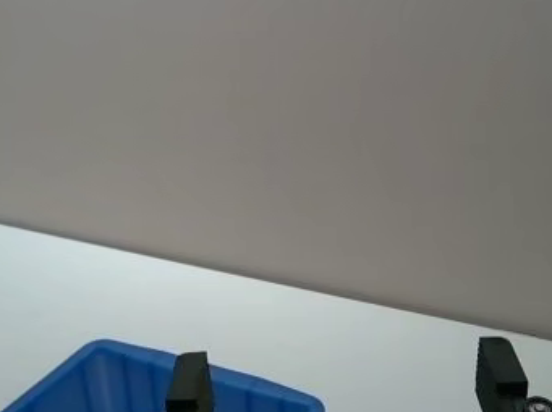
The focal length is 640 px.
(1) What's nearer the camera in this picture, the point at (135, 298) or the point at (57, 391)?
1. the point at (57, 391)
2. the point at (135, 298)
Solution: 1
(2) What's nearer the camera in this picture, the point at (420, 176) or the point at (128, 50)?
1. the point at (128, 50)
2. the point at (420, 176)
Solution: 2
(3) What's nearer the camera in this picture, the point at (25, 343) or the point at (31, 159)?
1. the point at (25, 343)
2. the point at (31, 159)
Solution: 1
(4) If you stretched a string from the point at (135, 298) straight to the point at (128, 50), how long would it be?
1. 6.1 in
2. 15.7 in
3. 9.8 in
Solution: 3
(5) Check whether the distance from the camera to the point at (83, 317) is below 60 in.
1. No
2. Yes
Solution: 2
(6) Estimate the real-world distance between the point at (83, 317) and the point at (25, 343).
1. 4.8 in
2. 2.2 in
3. 10.3 in
Solution: 2
(7) What distance is there between the point at (57, 391) and the point at (31, 159)?
1. 16.2 in
2. 10.1 in
Solution: 1
